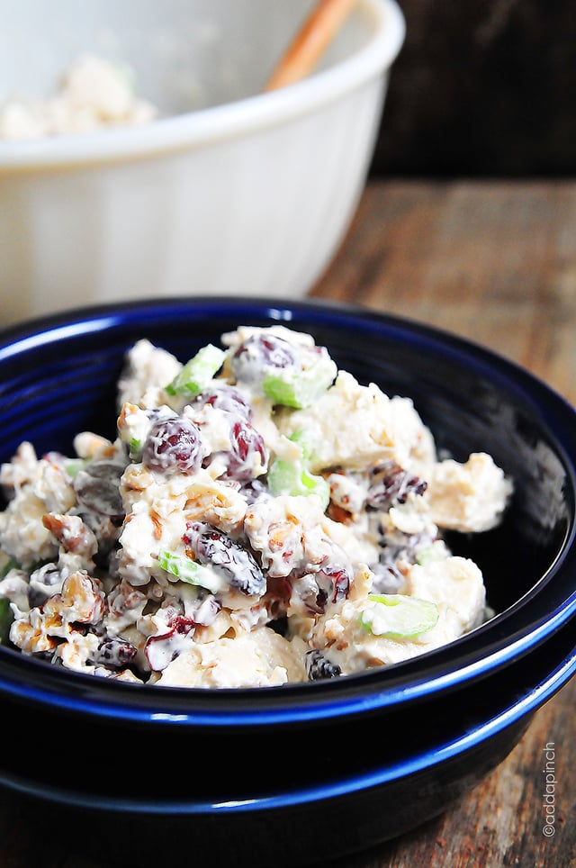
Input: Length of the green celery piece at column 399, row 616? Reply in plain English.
Output: Probably 0.015 m.
Input: How wide is the green celery piece at column 399, row 616, for grasping purposes? Reply in plain English.
Output: Best guess: 0.009 m.
Input: Give the depth of the green celery piece at column 399, row 616 relative to the camera. Reply in plain English.
Output: Estimated at 0.300 m.
Input: What's the span of the dried cranberry at column 225, row 557 along its longest direction? Reply in plain English.
Output: Somewhere around 0.019 m.
Input: The dried cranberry at column 225, row 557 — depth? Reply in plain English.
Output: It's 0.302 m away.
